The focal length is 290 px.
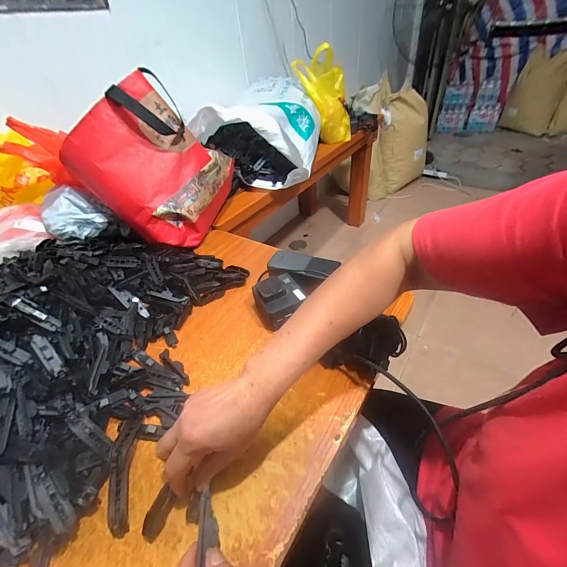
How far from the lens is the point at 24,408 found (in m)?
0.349

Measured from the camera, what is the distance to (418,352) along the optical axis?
1119 millimetres

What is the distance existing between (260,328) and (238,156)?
64.8 cm

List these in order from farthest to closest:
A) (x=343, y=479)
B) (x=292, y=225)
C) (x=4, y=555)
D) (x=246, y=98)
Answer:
(x=292, y=225)
(x=246, y=98)
(x=343, y=479)
(x=4, y=555)

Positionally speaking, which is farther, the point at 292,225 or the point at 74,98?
the point at 292,225

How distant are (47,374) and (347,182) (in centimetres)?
198.7

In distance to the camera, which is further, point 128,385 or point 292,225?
point 292,225

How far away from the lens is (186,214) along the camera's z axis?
0.639 meters

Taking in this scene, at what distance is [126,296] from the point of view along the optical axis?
53.5 cm

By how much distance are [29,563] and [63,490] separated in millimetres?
62

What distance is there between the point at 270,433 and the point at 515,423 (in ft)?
0.812

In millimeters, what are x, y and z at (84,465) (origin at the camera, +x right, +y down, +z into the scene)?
(-230, 210, 339)

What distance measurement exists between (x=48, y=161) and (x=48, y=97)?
0.903 m

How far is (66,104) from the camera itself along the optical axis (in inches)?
49.13

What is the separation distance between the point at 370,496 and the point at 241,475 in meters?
0.188

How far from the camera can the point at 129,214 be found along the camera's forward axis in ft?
2.026

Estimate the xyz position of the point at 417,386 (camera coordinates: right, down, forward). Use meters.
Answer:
(0.487, 0.377, 1.067)

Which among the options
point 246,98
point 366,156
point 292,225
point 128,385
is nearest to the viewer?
point 128,385

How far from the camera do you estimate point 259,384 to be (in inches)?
11.91

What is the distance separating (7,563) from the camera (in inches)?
11.14

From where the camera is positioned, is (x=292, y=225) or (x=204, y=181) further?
(x=292, y=225)

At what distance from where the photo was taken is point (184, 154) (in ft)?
2.088

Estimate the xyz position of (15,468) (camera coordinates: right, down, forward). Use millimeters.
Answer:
(-292, 201, 319)
